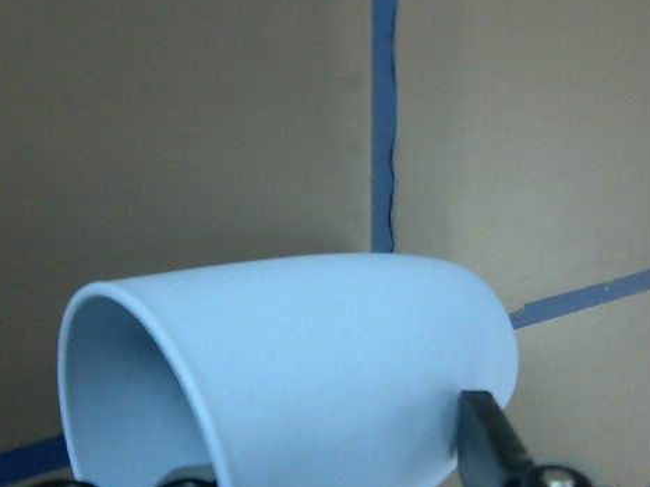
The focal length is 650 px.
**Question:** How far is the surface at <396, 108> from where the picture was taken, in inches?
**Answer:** 8.2

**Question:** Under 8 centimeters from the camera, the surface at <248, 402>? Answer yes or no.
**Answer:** no

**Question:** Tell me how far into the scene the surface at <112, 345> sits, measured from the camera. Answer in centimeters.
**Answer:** 15.9

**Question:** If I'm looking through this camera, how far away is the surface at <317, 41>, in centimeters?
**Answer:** 18.9

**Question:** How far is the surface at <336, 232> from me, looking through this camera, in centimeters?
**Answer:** 20.5

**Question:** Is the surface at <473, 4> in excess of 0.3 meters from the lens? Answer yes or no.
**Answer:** no

